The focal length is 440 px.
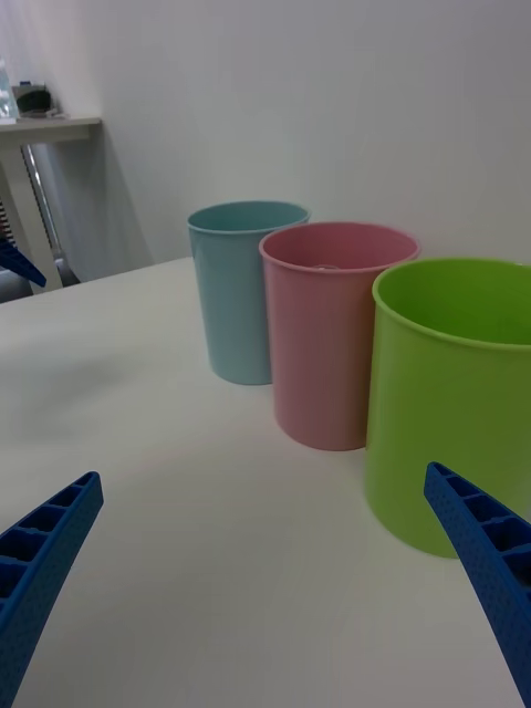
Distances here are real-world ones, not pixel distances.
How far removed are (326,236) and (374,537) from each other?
328mm

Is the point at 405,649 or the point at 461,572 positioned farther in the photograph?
the point at 461,572

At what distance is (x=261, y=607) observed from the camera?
356mm

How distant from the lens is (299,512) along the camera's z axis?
43.3cm

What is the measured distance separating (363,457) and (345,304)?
0.19 meters

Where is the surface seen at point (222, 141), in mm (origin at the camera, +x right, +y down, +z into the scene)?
(-76, -433, 866)

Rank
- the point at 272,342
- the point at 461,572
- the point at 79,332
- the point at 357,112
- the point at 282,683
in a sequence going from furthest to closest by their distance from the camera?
1. the point at 79,332
2. the point at 357,112
3. the point at 272,342
4. the point at 461,572
5. the point at 282,683

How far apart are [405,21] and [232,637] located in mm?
642

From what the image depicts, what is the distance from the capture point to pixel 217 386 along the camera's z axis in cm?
61.8

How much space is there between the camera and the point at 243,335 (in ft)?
1.87

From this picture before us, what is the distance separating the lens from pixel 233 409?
573 millimetres

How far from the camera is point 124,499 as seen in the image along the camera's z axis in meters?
0.46

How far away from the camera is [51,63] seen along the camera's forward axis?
1.66 metres

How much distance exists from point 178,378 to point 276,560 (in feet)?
1.05

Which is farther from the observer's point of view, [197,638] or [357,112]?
[357,112]

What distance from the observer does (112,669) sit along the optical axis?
0.32 meters

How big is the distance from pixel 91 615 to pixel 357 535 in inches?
9.53

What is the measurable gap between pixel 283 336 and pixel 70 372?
1.271ft

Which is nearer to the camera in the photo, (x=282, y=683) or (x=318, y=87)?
(x=282, y=683)

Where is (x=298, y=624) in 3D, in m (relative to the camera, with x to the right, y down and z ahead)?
(0.030, 0.213, 0.344)

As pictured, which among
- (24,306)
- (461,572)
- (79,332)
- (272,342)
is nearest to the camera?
(461,572)

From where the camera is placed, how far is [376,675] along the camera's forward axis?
1.021ft

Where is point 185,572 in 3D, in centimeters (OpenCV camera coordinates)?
(-6.7, 19.2, 38.5)
